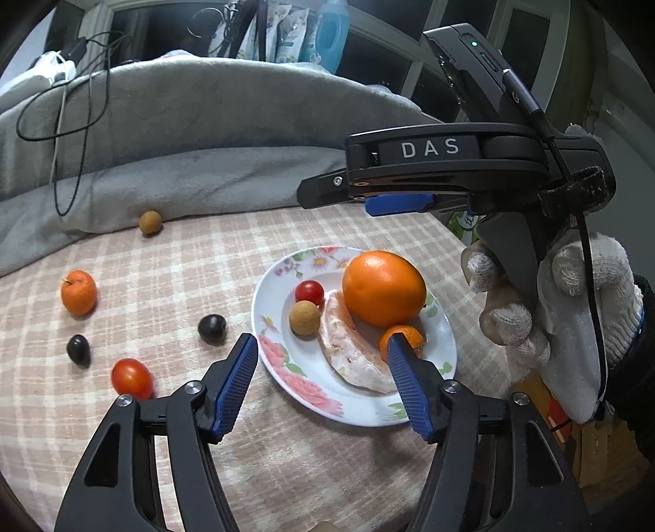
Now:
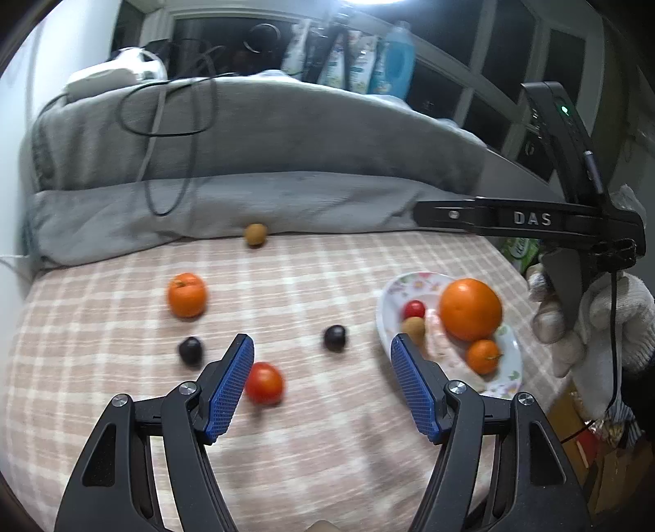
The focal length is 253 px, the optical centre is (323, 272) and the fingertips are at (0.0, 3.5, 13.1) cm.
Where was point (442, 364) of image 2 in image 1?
[338, 359]
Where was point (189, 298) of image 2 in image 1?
[77, 296]
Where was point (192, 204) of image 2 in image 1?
[90, 199]
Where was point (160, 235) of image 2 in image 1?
[67, 235]
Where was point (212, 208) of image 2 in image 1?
[108, 200]
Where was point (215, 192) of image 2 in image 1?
[111, 184]
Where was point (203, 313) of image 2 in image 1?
[94, 310]
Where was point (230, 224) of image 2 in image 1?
[127, 214]
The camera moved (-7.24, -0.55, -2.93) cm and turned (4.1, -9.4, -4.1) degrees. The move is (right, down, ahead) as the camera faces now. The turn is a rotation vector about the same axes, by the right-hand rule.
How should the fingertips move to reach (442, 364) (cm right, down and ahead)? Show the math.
In image 1: (338, 359)
Lens distortion: too large to triangulate
Depth by eye ≈ 19.7 cm
Right of the camera ≈ 10.7 cm
Down from the camera ≈ 8.3 cm
Offset = (right, down, depth) − fingertips = (10.7, 8.3, 19.7) − (0.0, 3.5, 13.1) = (10.7, 4.8, 6.6) cm
Would the fingertips close on that exact spot? no
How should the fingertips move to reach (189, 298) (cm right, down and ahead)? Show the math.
In image 1: (77, 296)
Lens distortion: too large to triangulate
Depth by eye ≈ 19.9 cm
Right of the camera ≈ -11.7 cm
Down from the camera ≈ 2.3 cm
Offset = (right, down, depth) − fingertips = (-11.7, 2.3, 19.9) − (0.0, 3.5, 13.1) = (-11.7, -1.2, 6.8) cm
Would the fingertips close on that exact spot? no
